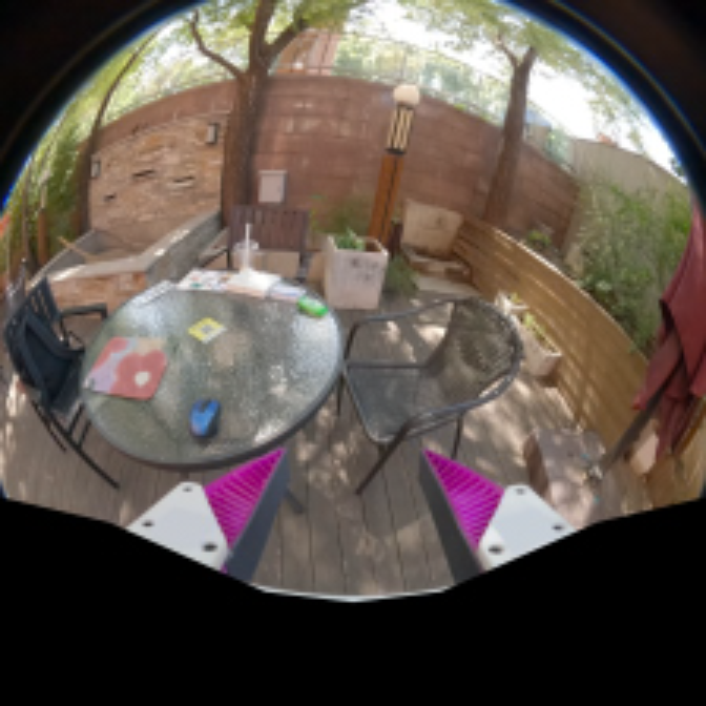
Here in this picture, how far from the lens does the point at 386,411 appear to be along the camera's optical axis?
3.320 ft

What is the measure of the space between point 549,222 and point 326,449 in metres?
5.155

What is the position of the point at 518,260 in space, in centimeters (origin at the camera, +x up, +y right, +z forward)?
(96.6, 173.1, 240.1)

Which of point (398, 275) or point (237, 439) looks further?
point (398, 275)

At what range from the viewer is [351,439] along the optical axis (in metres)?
1.328

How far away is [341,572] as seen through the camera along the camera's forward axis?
816 mm

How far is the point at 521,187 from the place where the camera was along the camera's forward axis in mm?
3185

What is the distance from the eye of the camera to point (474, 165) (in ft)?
9.952

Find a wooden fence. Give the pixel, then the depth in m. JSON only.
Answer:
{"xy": [568, 316], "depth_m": 1.824}

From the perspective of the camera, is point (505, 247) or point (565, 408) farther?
point (505, 247)

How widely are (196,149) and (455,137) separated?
135.52 inches

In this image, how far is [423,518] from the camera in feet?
3.431

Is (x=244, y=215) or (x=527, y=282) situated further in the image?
(x=527, y=282)

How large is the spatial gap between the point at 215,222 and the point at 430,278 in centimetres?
274.8

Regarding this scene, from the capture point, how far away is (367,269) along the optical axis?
2098 millimetres

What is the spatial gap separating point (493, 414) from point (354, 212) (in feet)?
9.235

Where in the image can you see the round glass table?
(269, 386)

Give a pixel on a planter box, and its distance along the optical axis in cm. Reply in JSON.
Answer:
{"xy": [354, 269], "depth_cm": 207.2}

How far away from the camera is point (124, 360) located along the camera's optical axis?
0.517 m

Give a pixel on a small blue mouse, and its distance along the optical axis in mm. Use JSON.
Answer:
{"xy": [206, 417], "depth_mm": 438}

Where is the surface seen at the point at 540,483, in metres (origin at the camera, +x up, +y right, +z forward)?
(-0.738, 1.048, 1.136)
